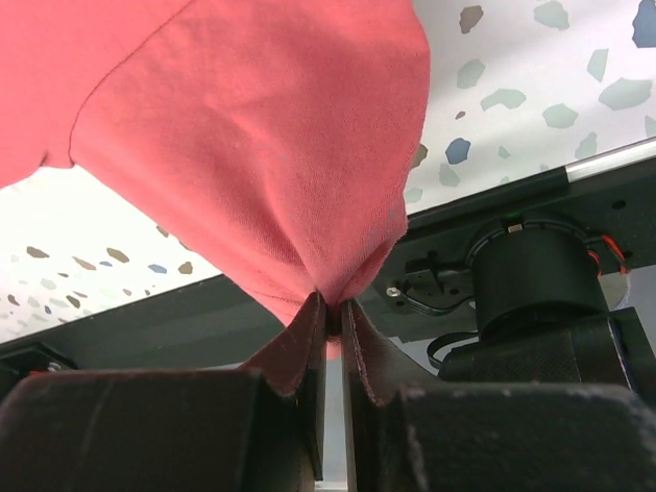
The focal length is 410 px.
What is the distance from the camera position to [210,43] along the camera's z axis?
18.6 cm

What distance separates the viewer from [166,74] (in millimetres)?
200

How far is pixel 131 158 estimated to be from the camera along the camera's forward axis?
223 millimetres

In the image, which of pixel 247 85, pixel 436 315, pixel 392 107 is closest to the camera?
pixel 392 107

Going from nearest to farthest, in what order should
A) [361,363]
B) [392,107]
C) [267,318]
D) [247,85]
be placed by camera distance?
[361,363]
[392,107]
[247,85]
[267,318]

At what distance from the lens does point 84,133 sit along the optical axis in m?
0.23

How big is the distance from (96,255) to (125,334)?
0.12 metres

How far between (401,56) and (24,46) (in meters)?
0.18

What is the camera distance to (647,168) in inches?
7.68

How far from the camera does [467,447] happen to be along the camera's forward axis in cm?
3.0

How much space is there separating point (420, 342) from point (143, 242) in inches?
9.19

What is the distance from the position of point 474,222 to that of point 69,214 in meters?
0.28

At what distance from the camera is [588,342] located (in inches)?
5.46

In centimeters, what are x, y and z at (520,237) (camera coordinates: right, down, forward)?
(10.2, -0.5, 21.4)

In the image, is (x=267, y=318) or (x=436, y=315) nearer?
(x=436, y=315)

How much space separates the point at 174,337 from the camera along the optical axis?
405 millimetres

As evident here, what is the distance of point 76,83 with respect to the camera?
0.696 ft

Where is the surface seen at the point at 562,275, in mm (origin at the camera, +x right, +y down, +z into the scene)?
(114, 14, 195)

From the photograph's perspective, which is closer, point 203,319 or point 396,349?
point 396,349

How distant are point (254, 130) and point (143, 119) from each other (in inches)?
2.48

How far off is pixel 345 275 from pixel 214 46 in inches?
4.84

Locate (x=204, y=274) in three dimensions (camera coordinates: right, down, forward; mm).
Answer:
(-98, 23, 328)

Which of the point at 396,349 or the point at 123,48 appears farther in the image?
the point at 123,48
